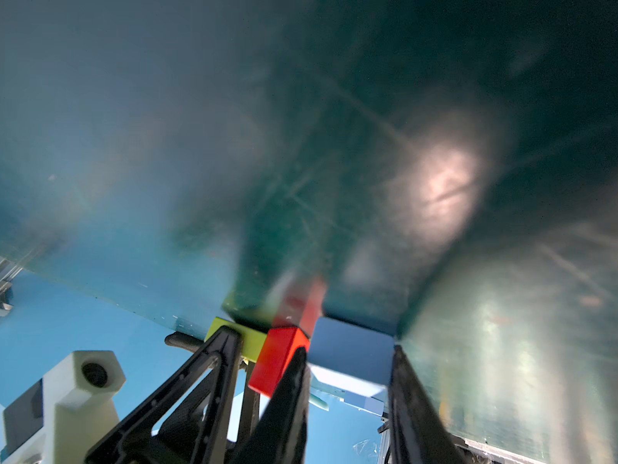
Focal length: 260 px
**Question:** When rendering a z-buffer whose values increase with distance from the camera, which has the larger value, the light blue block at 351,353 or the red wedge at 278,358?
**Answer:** the red wedge

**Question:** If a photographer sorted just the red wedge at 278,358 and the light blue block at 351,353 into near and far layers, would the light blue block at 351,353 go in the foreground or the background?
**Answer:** the foreground

